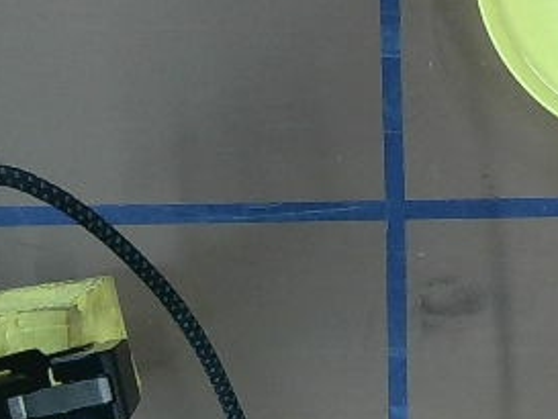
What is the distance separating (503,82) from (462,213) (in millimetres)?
69

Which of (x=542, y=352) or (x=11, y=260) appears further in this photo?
(x=11, y=260)

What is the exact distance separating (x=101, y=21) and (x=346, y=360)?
0.686 ft

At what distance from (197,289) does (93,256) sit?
0.055 meters

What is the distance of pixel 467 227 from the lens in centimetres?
47.7

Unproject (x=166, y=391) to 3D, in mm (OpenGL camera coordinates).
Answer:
(-58, -94, -496)

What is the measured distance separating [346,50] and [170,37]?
0.088 m

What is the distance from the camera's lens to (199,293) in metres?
0.494

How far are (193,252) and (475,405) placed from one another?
165mm

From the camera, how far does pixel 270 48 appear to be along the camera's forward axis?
1.606ft

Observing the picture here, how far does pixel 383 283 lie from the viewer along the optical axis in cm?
48.2

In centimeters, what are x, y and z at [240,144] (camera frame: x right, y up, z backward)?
(-1.9, 3.3, -49.1)

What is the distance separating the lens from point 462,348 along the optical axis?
1.565ft

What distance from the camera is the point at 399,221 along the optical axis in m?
0.481

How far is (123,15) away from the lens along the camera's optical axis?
0.499 meters

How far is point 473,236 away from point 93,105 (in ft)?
0.663

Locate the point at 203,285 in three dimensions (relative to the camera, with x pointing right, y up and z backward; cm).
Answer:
(-3.8, -3.9, -49.4)

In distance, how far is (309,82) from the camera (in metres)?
0.487

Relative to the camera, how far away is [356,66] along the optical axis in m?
0.484
